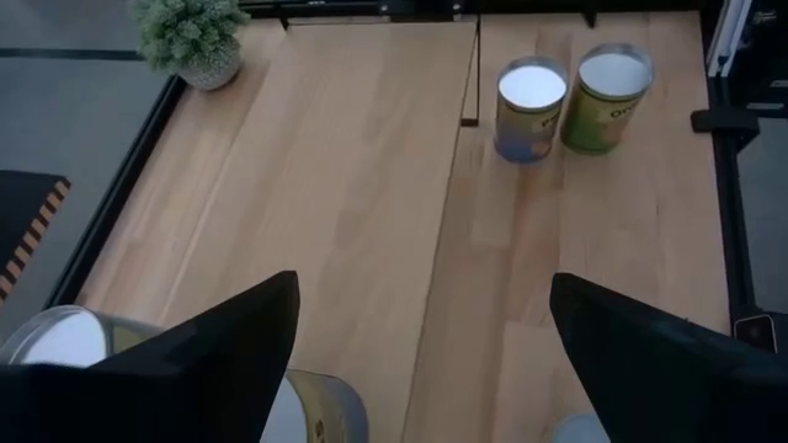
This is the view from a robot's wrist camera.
Seen from the camera, would moving rightward make the gripper's sideways miss of the lid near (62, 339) worse? Answer in JSON. -> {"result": "yes"}
If the frame stays fixed, which way must the picture move to put the lid in the centre, left or right? Answer in JSON. -> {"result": "right"}
